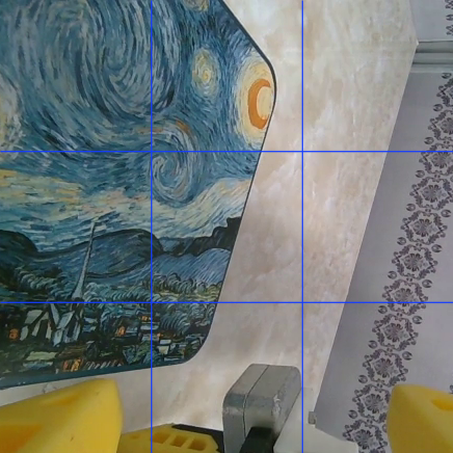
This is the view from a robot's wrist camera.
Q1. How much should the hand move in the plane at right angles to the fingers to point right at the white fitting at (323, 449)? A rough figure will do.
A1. Shift it 25 mm to the right and 59 mm down.

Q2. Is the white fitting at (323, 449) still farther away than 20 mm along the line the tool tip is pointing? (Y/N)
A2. Y

